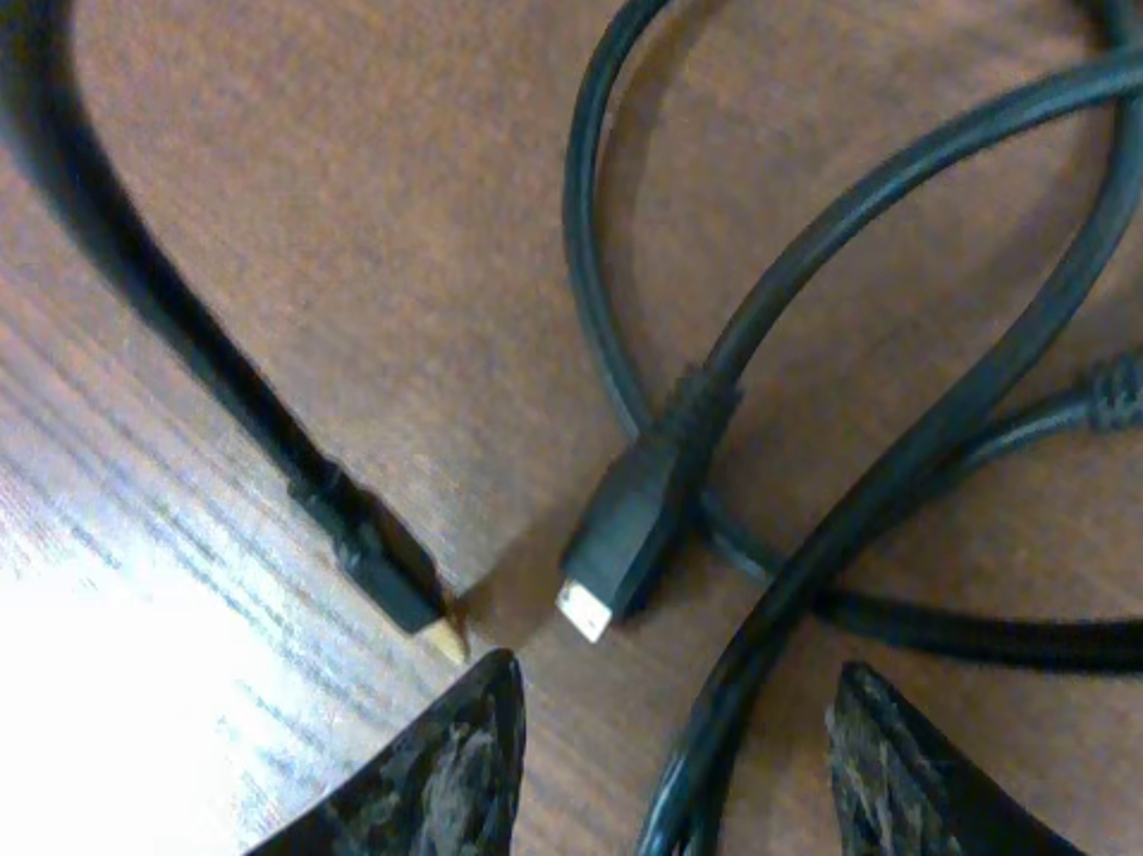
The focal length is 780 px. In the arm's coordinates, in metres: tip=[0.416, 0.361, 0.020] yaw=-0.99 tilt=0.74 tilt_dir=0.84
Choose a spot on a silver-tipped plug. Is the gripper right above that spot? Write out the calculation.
Silver-tipped plug: pixel (618, 565)
Going straight down, the gripper lands at: (716, 696)
Gap right in the picture ≈ -0.014 m
Gap up in the picture ≈ 0.019 m
Picture right, in the arm's axes = (cos(yaw), sin(yaw)) = (cos(-0.99), sin(-0.99)) = (0.549, -0.836)
Picture up, in the arm's axes = (-sin(yaw), cos(yaw)) = (0.836, 0.549)
Move = gap right × picture right + gap up × picture up = -0.014 × (0.549, -0.836) + 0.019 × (0.836, 0.549) = (0.008, 0.022) m
Target = tip + move = (0.416, 0.361) + (0.008, 0.022) = (0.424, 0.383) m
Distance to move = √(0.008² + 0.022²) = 0.023 m
Lined up (within 0.02 m)? 0.023 ≥ 0.02, so no
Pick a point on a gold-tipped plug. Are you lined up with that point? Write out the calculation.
Gold-tipped plug: pixel (390, 572)
Going straight down, the gripper lands at: (716, 696)
Gap right in the picture ≈ -0.048 m
Gap up in the picture ≈ 0.017 m
Picture right, in the arm's axes = (cos(yaw), sin(yaw)) = (cos(-0.99), sin(-0.99)) = (0.549, -0.836)
Picture up, in the arm's axes = (-sin(yaw), cos(yaw)) = (0.836, 0.549)
Move = gap right × picture right + gap up × picture up = -0.048 × (0.549, -0.836) + 0.017 × (0.836, 0.549) = (-0.012, 0.049) m
Target = tip + move = (0.416, 0.361) + (-0.012, 0.049) = (0.404, 0.410) m
Distance to move = √((-0.012)² + 0.049²) = 0.050 m
Lined up (within 0.02 m)? 0.050 ≥ 0.02, so no
